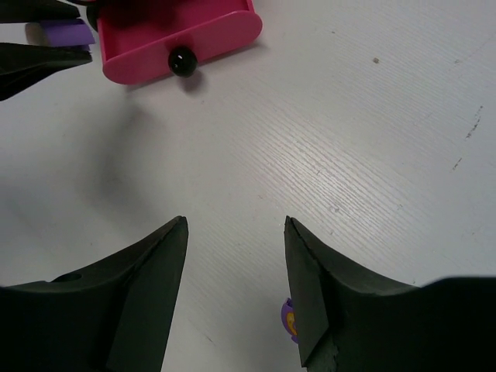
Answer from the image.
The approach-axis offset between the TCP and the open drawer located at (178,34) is twenty-two centimetres.
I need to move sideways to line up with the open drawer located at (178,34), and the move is six centimetres left.
